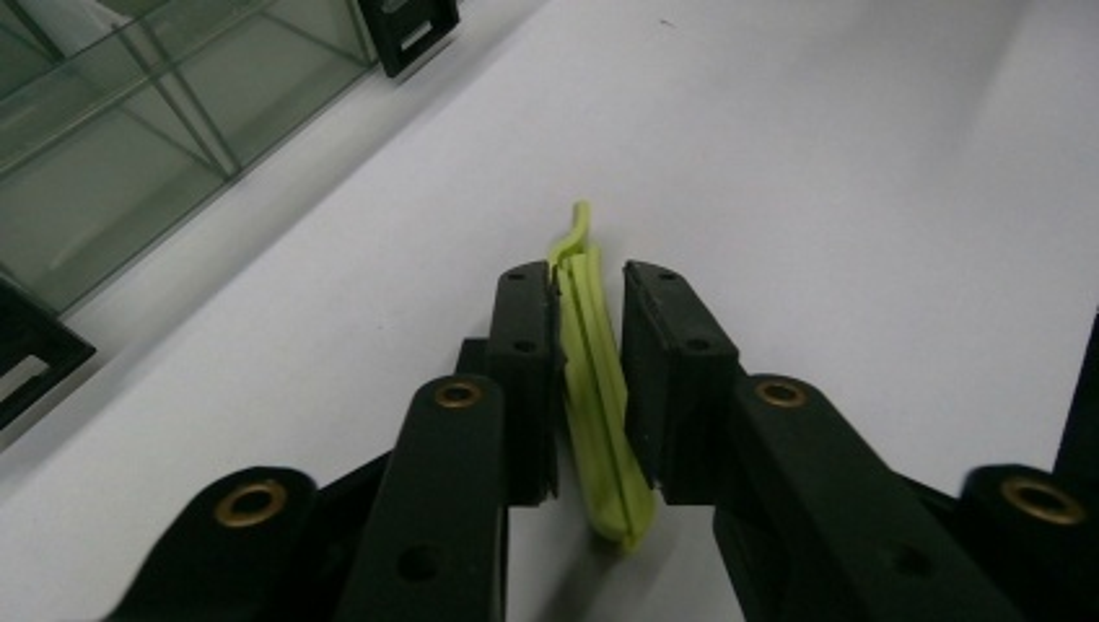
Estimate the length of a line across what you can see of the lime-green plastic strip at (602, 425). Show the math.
True span ~ 5.8 cm
Edge pixels: (561, 239), (630, 551)
Apparent span = sqrt((630 - 561)**2 + (551 - 239)**2) = 320 px
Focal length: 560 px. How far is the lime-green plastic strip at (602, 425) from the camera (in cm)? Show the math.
Distance = focal length * true span / apparent span = 560 * 5.8 / 320 = 10.2 cm
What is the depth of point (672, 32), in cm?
16.2
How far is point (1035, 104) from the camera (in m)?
0.147
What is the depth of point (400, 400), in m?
0.109
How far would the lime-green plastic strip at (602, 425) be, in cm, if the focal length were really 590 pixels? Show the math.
Distance = focal length * true span / apparent span = 590 * 5.8 / 320 = 10.7 cm
